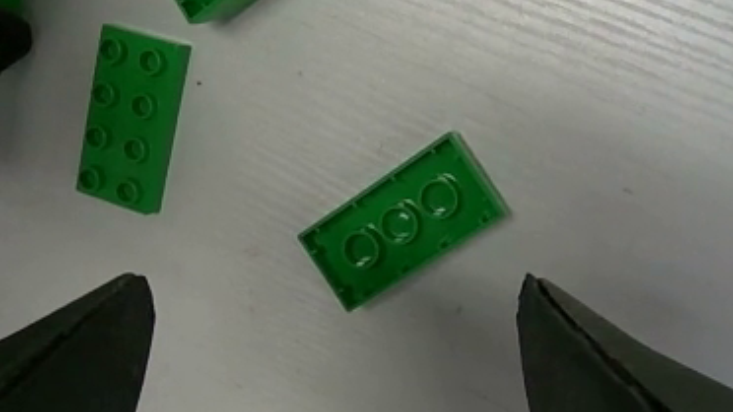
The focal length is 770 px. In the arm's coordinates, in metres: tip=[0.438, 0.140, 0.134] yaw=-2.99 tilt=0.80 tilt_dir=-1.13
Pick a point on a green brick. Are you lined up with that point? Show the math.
Green brick: at (438, 198)
Where the gripper would land, going straight down: (441, 219)
Offset right in the image ≈ -0.002 m
Offset up in the image ≈ 0.007 m
Image right, in the arm's axes = (cos(yaw), sin(yaw)) = (cos(-2.99), sin(-2.99)) = (-0.989, -0.151)
Image up, in the arm's axes = (-sin(yaw), cos(yaw)) = (0.151, -0.989)
Move = offset right × image right + offset up × image up = -0.002 × (-0.989, -0.151) + 0.007 × (0.151, -0.989) = (0.003, -0.007) m
Target = tip + move = (0.438, 0.140) + (0.003, -0.007) = (0.441, 0.133) m
Length of the move = √(0.003² + (-0.007)²) = 0.008 m
Lined up (within 0.02 m)? 0.008 < 0.02, so yes
